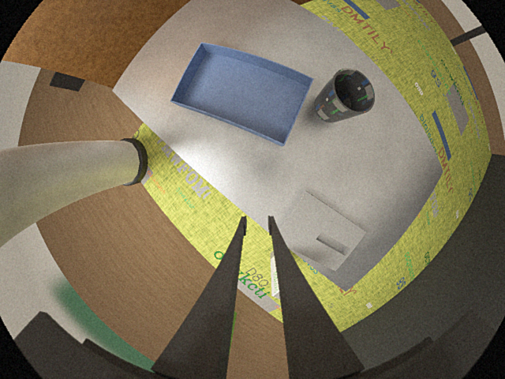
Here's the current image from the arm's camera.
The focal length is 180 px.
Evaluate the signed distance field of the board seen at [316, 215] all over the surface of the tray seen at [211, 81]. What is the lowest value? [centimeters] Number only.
7.6

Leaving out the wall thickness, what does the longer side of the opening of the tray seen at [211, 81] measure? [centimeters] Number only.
18.0

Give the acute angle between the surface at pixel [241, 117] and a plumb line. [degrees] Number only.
90

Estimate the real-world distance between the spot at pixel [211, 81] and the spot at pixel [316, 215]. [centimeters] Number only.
27.4

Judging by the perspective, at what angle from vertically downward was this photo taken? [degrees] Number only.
12

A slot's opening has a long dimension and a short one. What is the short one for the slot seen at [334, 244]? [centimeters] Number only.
1.7

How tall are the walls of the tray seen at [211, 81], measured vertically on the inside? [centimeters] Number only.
3.2

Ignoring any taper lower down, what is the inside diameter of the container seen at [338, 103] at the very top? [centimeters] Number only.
5.4

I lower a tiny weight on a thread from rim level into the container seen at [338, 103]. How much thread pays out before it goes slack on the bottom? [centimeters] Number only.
8.3

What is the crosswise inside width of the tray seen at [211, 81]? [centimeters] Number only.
10.7

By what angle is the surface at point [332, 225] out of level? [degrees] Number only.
0

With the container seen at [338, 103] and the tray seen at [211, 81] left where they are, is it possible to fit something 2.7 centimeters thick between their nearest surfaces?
Nope.

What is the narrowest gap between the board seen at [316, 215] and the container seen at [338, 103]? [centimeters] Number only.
11.4

